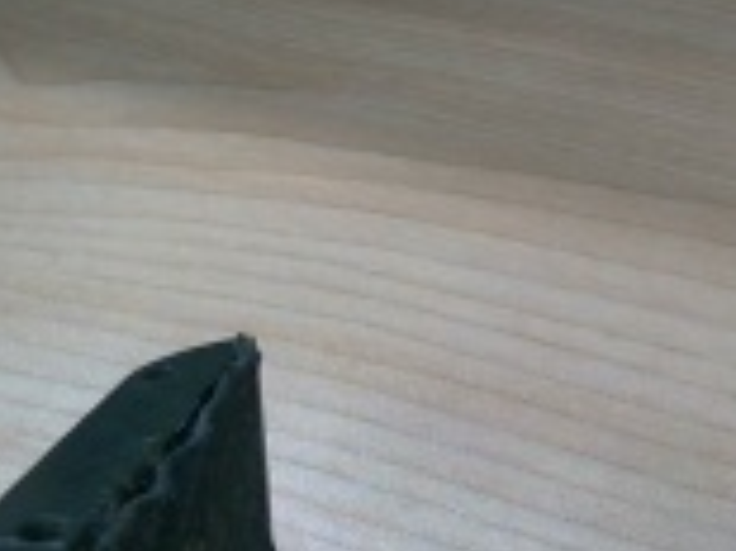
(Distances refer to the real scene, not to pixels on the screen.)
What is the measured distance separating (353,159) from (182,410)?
120 millimetres

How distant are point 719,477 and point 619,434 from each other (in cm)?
1.6

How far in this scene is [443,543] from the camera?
0.139 m

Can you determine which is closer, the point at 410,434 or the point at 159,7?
the point at 410,434

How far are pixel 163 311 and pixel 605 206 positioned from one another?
77 millimetres

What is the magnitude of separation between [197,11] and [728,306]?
0.460 ft

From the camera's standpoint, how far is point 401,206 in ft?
0.607

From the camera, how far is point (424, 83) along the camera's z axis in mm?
207

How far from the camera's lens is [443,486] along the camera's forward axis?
5.73 inches

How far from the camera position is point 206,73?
22.4 cm

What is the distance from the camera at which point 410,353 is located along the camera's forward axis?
0.163 m

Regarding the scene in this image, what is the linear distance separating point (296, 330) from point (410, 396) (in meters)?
0.025

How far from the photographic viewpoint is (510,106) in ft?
0.647

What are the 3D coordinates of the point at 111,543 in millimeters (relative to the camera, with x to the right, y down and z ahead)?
(-15, 17, 66)

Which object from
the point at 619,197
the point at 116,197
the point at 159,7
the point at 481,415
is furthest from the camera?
the point at 159,7

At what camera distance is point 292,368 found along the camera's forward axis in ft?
0.545

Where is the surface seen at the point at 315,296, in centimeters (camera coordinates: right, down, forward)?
(-0.8, 0.4, 17.5)

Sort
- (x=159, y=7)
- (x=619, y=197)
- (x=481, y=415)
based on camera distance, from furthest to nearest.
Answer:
1. (x=159, y=7)
2. (x=619, y=197)
3. (x=481, y=415)

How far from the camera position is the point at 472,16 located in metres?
0.219

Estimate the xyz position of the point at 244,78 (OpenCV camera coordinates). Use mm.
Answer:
(-24, -40, 220)

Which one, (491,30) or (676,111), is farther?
(491,30)

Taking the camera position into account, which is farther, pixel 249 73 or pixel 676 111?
pixel 249 73

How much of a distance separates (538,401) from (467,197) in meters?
0.046
